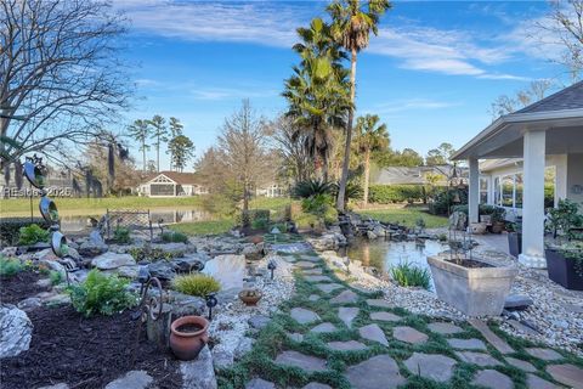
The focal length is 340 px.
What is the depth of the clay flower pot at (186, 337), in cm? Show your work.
Endpoints: (188, 315), (188, 360)
True size ≈ 29.8 cm
Size in the image = 360 - 315 = 45 px
Depth = focal length * true size / size in the image = 340 * 29.8 / 45 = 225.2 cm
